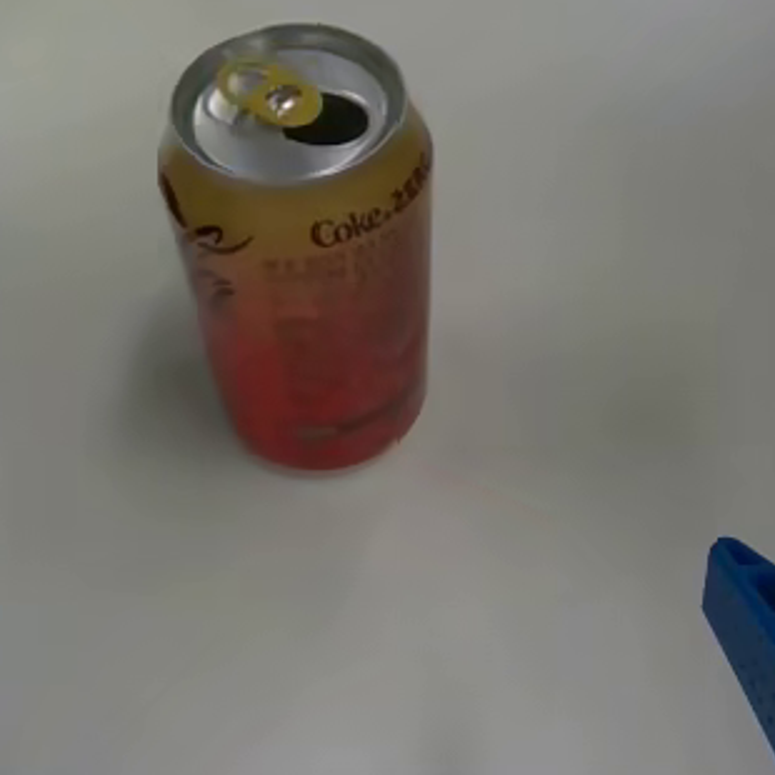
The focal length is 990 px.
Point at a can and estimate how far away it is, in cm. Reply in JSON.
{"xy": [296, 198], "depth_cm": 21.0}
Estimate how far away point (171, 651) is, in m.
0.27
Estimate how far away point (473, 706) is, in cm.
25.6
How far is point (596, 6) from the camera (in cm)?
43.9
